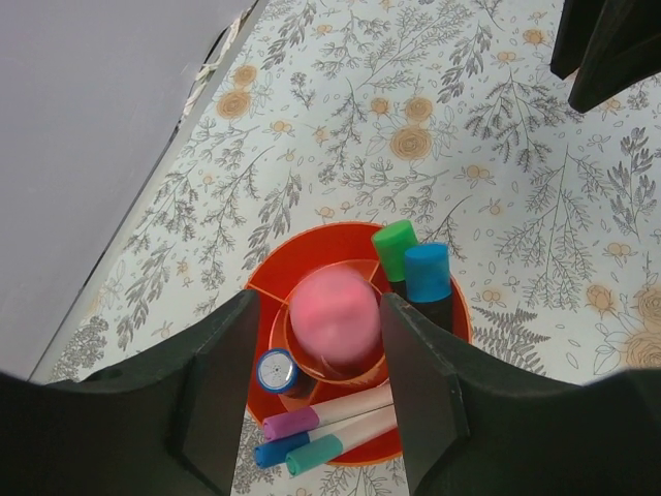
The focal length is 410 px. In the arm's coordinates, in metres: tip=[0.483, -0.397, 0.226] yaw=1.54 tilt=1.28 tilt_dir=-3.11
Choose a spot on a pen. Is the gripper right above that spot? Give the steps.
Pen: pixel (426, 260)
Where the gripper would land: (363, 367)
Gap right in the picture ≈ 0.047 m
Gap up in the picture ≈ 0.043 m
Picture right, in the arm's axes = (cos(yaw), sin(yaw)) = (cos(1.54), sin(1.54)) = (0.031, 1.000)
Picture up, in the arm's axes = (-sin(yaw), cos(yaw)) = (-1.000, 0.031)
Move = gap right * picture right + gap up * picture up = 0.047 * (0.031, 1.000) + 0.043 * (-1.000, 0.031) = (-0.042, 0.048) m
New position = tip + move = (0.483, -0.397) + (-0.042, 0.048) = (0.441, -0.349) m
Distance to move = sqrt((-0.042)^2 + 0.048^2) = 0.064 m
Lined up (within 0.02 m)? 0.064 >= 0.02, so no
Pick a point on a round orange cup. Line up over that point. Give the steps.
Round orange cup: pixel (343, 243)
Where the gripper would land: (363, 367)
Gap right in the picture ≈ -0.005 m
Gap up in the picture ≈ 0.073 m
Picture right, in the arm's axes = (cos(yaw), sin(yaw)) = (cos(1.54), sin(1.54)) = (0.031, 1.000)
Picture up, in the arm's axes = (-sin(yaw), cos(yaw)) = (-1.000, 0.031)
Move = gap right * picture right + gap up * picture up = -0.005 * (0.031, 1.000) + 0.073 * (-1.000, 0.031) = (-0.073, -0.003) m
New position = tip + move = (0.483, -0.397) + (-0.073, -0.003) = (0.410, -0.400) m
Distance to move = sqrt((-0.073)^2 + (-0.003)^2) = 0.073 m
Lined up before the move (within 0.02 m)? 0.073 >= 0.02, so no
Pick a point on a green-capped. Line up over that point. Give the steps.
Green-capped: pixel (396, 238)
Where the gripper would land: (363, 367)
Gap right in the picture ≈ 0.030 m
Gap up in the picture ≈ 0.059 m
Picture right, in the arm's axes = (cos(yaw), sin(yaw)) = (cos(1.54), sin(1.54)) = (0.031, 1.000)
Picture up, in the arm's axes = (-sin(yaw), cos(yaw)) = (-1.000, 0.031)
Move = gap right * picture right + gap up * picture up = 0.030 * (0.031, 1.000) + 0.059 * (-1.000, 0.031) = (-0.058, 0.032) m
New position = tip + move = (0.483, -0.397) + (-0.058, 0.032) = (0.425, -0.365) m
Distance to move = sqrt((-0.058)^2 + 0.032^2) = 0.066 m
Lined up before the move (within 0.02 m)? 0.066 >= 0.02, so no
